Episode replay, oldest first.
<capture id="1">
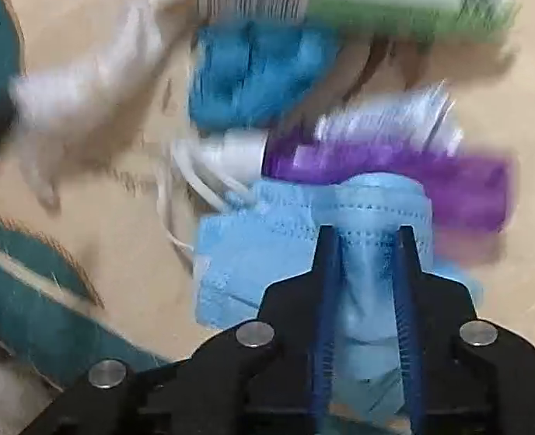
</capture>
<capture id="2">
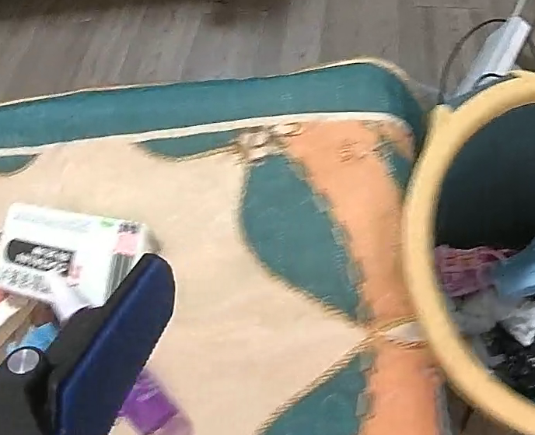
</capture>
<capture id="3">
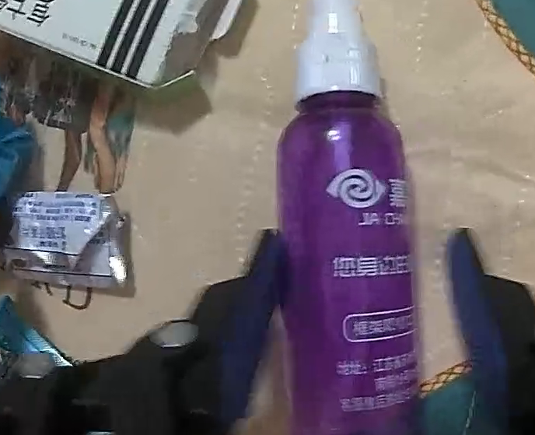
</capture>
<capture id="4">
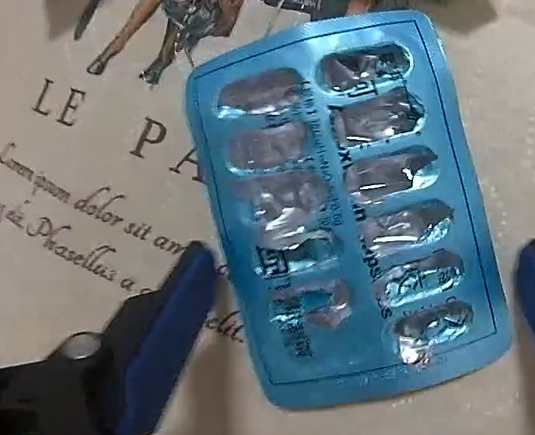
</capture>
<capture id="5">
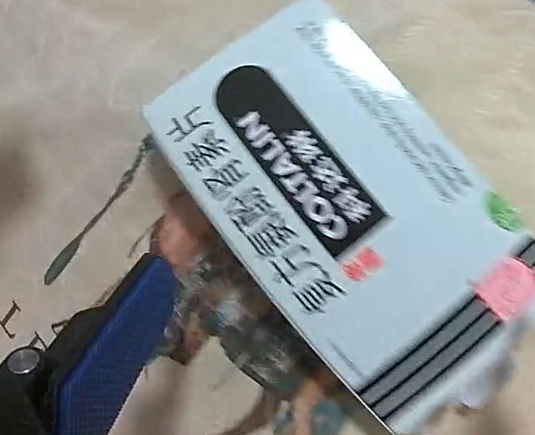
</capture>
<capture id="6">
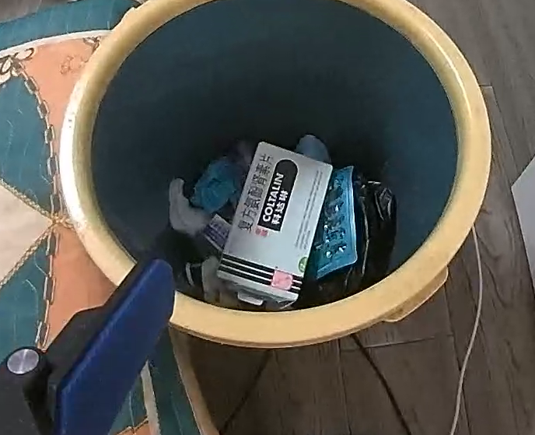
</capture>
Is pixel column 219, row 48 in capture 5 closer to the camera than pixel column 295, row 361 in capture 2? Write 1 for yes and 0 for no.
1
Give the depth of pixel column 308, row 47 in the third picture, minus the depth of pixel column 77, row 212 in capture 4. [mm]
-33 millimeters
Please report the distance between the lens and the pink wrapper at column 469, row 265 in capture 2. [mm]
446 millimeters
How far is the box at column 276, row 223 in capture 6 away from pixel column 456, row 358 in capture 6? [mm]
233 millimeters
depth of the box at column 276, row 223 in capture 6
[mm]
409 millimeters
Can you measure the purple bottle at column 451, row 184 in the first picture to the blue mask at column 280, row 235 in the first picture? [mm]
66 millimeters
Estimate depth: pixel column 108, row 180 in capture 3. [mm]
153 millimeters
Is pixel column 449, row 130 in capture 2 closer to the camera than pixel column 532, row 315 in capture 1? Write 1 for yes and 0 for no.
0
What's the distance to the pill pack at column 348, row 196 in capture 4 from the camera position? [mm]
110 millimeters
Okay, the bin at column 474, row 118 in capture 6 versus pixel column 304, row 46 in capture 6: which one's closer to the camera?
the bin at column 474, row 118 in capture 6
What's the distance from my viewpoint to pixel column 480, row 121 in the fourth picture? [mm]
120 millimeters
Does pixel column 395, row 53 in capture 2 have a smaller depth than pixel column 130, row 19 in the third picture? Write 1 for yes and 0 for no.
0
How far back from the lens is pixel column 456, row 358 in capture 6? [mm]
451 millimeters
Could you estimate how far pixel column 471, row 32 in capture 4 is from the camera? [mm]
121 millimeters
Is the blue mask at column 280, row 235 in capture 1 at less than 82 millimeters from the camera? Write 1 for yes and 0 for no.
0
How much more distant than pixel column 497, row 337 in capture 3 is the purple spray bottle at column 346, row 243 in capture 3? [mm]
24 millimeters
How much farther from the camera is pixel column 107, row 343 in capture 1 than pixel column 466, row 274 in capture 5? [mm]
78 millimeters
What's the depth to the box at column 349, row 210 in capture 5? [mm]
131 millimeters
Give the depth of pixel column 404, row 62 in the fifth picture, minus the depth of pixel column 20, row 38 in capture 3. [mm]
21 millimeters
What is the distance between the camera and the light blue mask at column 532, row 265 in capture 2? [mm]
398 millimeters
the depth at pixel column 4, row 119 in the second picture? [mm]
423 millimeters
